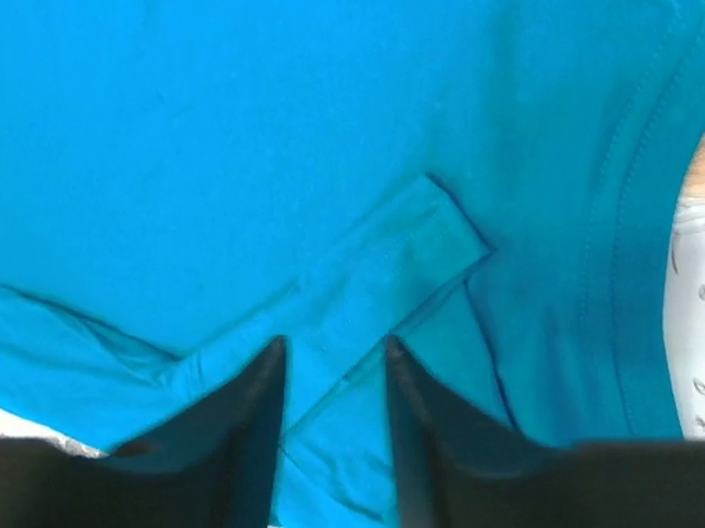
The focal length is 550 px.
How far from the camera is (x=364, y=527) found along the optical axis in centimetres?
25.1

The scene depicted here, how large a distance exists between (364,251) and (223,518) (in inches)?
6.57

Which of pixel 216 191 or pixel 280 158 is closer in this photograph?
pixel 280 158

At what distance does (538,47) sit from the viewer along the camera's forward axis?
0.567 ft

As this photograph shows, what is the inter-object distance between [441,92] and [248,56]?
0.314ft

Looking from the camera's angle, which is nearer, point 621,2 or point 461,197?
point 621,2

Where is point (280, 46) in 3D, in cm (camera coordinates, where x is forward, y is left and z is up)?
(22.9, 3.0, 9.1)

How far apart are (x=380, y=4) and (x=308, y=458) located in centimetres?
20.1

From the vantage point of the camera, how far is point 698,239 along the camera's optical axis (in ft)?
0.522

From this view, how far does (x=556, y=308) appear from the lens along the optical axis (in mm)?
185

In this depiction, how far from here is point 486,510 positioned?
0.047 metres

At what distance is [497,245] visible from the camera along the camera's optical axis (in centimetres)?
19.3

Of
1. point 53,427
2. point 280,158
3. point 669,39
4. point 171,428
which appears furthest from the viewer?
point 53,427

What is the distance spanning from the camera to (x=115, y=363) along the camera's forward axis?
13.64 inches

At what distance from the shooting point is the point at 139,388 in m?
0.336

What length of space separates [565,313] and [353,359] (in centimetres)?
9.3

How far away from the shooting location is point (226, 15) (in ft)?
0.798

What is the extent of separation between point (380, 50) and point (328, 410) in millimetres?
155

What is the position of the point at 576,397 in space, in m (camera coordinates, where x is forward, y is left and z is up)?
(0.186, -0.077, -0.045)

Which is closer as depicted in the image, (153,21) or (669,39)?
(669,39)

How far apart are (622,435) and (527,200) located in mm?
84

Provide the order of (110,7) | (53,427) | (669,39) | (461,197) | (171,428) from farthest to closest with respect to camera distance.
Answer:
(53,427)
(110,7)
(461,197)
(669,39)
(171,428)

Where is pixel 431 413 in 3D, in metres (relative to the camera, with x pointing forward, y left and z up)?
(0.091, -0.013, -0.025)
